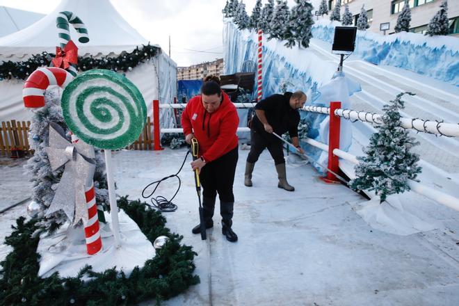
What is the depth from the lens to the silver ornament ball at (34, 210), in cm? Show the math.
Opposite edges: (33, 200), (33, 217)
True size parallel to the image plane ≈ 14.5 cm
Apparent size = 217 − 200 = 17 px
Focal length ≈ 290 px
Depth = focal length × true size / apparent size = 290 × 14.5 / 17 = 247.4 cm
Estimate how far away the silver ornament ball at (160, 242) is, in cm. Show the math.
Opposite edges: (166, 236), (154, 248)
True size parallel to the image plane ≈ 15.1 cm
Apparent size = √((166 − 154)² + (248 − 236)²) = 17 px
Depth = focal length × true size / apparent size = 290 × 15.1 / 17 = 257.6 cm
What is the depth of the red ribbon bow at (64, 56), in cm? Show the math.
Opposite edges: (68, 41), (68, 68)
True size parallel to the image plane ≈ 24.1 cm
Apparent size = 68 − 41 = 27 px
Depth = focal length × true size / apparent size = 290 × 24.1 / 27 = 258.9 cm
